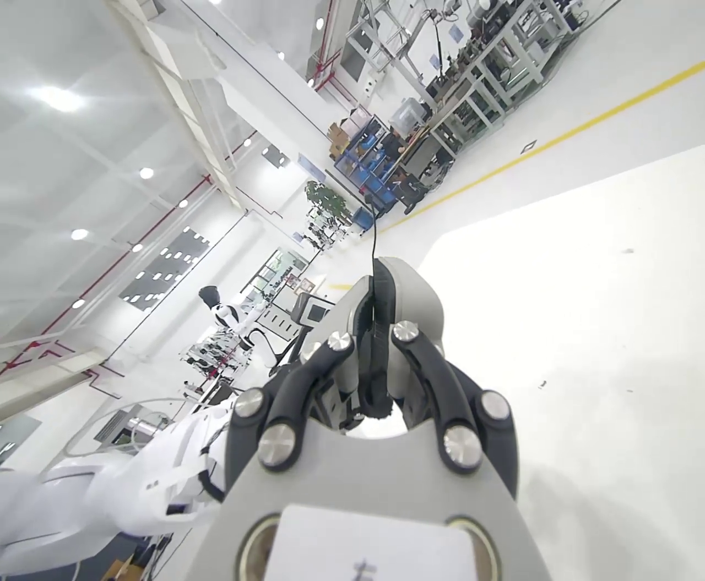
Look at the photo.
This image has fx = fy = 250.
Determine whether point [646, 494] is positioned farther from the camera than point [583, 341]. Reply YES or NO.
NO
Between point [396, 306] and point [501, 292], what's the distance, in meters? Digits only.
0.412
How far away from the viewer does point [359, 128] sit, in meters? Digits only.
4.425
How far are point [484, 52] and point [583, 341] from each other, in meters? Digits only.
3.937
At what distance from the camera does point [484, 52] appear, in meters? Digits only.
2.938
